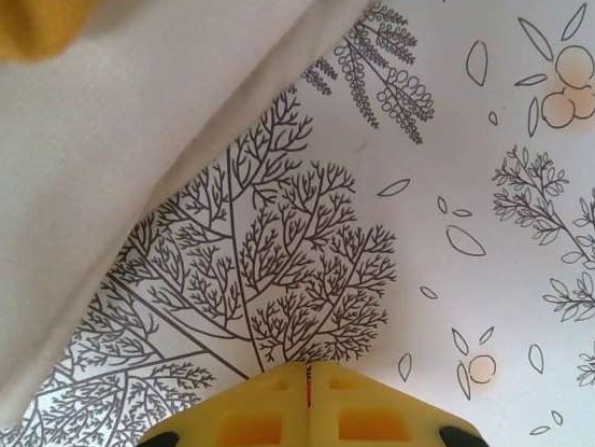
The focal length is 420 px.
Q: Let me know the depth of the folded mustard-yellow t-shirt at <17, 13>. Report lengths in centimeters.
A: approximately 3.3 cm
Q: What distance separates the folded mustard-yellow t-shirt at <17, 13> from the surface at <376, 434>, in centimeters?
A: approximately 7.6 cm
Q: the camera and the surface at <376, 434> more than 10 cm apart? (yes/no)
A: no
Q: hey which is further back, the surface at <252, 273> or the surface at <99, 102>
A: the surface at <252, 273>
